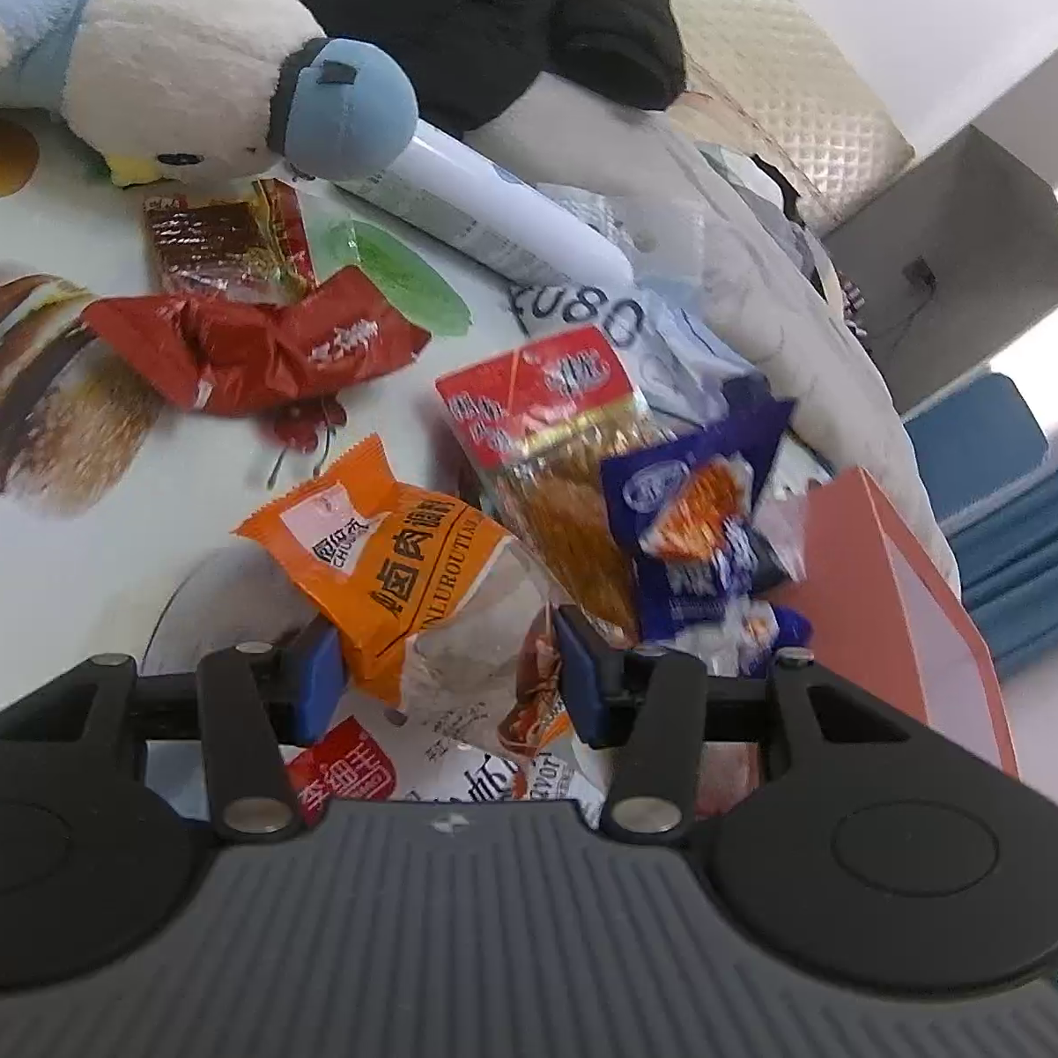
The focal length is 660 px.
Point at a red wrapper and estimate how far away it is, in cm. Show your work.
Position in the image: (259, 344)
Opposite edges: (253, 303), (267, 412)
Apparent size = √((267 - 253)² + (412 - 303)²) = 110 px
Actual size ≈ 4.1 cm
Depth = focal length · actual size / apparent size = 660 · 4.1 / 110 = 24.6 cm
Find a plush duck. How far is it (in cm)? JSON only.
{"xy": [103, 63], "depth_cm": 18.7}
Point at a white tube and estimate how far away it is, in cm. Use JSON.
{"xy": [498, 210], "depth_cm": 36.3}
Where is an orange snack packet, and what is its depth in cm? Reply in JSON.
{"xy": [402, 565], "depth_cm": 15.6}
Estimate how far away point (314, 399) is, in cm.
26.3
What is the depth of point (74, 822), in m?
0.052
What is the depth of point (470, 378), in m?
0.295
